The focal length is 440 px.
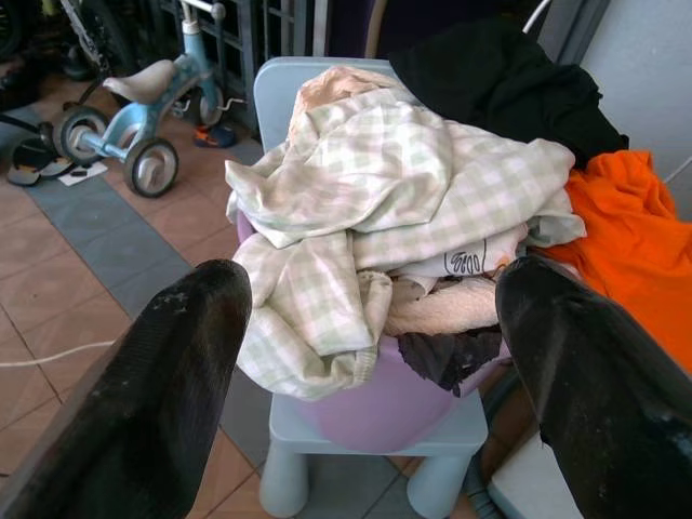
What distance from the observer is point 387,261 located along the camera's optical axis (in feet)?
1.036

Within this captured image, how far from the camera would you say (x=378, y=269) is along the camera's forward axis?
12.55 inches

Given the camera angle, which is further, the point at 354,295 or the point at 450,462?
the point at 450,462

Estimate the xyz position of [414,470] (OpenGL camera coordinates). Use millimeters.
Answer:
(122, -417, -838)

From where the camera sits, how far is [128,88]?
3.721 ft

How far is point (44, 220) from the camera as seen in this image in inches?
44.23

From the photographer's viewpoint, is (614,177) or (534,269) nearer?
(534,269)

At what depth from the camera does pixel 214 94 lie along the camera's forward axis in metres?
1.385

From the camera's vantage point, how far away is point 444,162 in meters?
0.371

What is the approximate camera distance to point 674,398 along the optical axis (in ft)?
0.183

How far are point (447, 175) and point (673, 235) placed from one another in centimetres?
17.0

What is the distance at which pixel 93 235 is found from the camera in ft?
3.630

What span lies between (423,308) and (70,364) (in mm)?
884

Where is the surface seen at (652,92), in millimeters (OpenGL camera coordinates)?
(535, 293, -767)

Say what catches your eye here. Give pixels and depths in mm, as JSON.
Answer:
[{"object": "pale checked cloth", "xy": [400, 185], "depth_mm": 348}]

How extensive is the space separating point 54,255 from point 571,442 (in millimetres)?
1249

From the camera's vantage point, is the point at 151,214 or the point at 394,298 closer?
the point at 394,298

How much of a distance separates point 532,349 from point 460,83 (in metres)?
0.414
